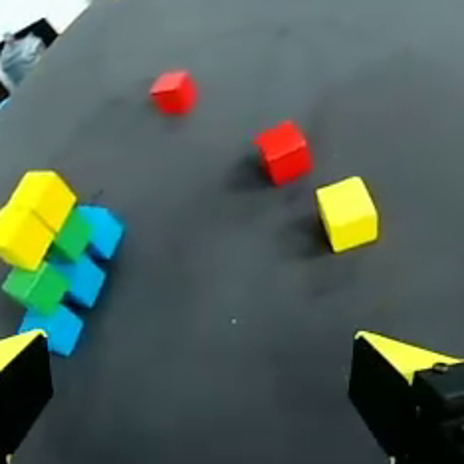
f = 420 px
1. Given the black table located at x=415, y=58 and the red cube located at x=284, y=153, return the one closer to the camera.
The red cube.
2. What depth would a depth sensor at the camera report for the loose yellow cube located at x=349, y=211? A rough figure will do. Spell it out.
Twenty-four centimetres.
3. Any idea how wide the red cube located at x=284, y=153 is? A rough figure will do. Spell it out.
Four centimetres.
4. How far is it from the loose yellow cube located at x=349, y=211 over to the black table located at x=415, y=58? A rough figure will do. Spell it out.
Twenty-one centimetres.
